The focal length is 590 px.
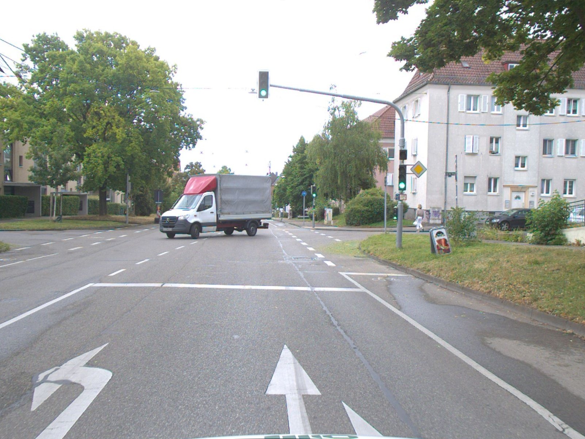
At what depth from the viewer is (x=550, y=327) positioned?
859 cm

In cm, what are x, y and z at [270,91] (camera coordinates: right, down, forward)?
(-76, -419, 2029)

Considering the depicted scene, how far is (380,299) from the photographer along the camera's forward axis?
36.2ft

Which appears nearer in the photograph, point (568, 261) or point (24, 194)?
point (568, 261)

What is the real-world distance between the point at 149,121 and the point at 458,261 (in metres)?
35.8

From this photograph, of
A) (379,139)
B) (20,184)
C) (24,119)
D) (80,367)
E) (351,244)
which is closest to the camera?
(80,367)

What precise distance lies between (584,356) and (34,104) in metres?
46.0

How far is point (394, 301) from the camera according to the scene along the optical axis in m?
10.8

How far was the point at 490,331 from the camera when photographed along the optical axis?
26.6 ft

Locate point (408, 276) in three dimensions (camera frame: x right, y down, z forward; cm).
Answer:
(306, 143, 1561)

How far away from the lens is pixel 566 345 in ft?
23.9

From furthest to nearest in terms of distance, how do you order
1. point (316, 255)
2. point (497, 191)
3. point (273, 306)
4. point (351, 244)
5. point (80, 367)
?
point (497, 191) → point (351, 244) → point (316, 255) → point (273, 306) → point (80, 367)

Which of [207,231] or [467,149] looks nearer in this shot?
[207,231]

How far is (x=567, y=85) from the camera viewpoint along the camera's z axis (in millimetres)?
13488

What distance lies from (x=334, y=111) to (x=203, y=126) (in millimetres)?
12306

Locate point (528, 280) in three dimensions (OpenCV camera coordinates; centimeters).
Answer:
(437, 108, 1106)

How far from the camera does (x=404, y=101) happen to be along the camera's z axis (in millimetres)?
51045

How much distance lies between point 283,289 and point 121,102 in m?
37.3

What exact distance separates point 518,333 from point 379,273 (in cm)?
781

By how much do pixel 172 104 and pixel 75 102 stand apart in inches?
323

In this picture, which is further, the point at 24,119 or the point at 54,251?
the point at 24,119

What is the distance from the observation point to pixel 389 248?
21695 mm

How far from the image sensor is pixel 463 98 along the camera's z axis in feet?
145
